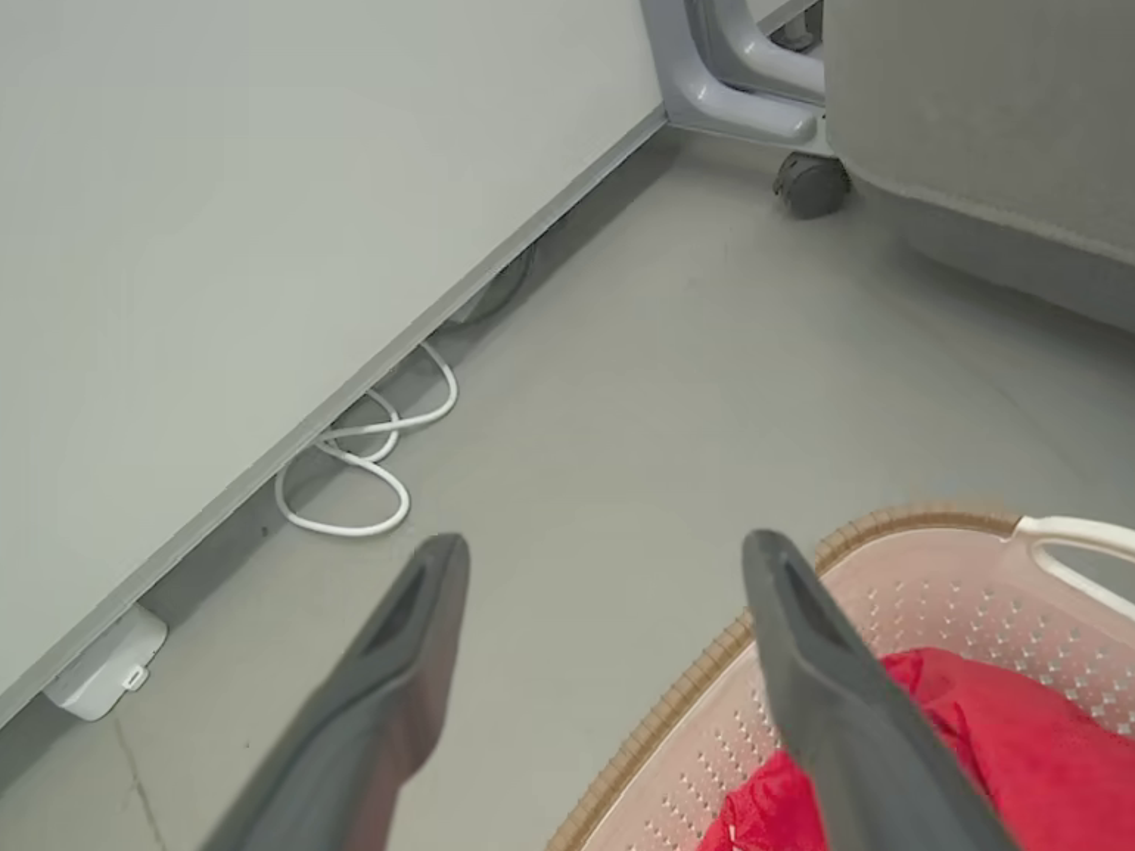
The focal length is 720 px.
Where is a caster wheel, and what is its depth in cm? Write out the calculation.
Location: (812, 179)
Edges: (774, 180), (846, 194)
Size in the image = sqrt((846 - 774)^2 + (194 - 180)^2) = 73 px
Real size ≈ 6.7 cm
Distance from the camera = focal length * real size / size in the image = 720 * 6.7 / 73 = 66.1 cm
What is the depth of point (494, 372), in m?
0.662
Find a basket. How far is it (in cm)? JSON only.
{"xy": [944, 577], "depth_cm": 32.7}
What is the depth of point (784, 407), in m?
0.553
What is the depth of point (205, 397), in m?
0.513
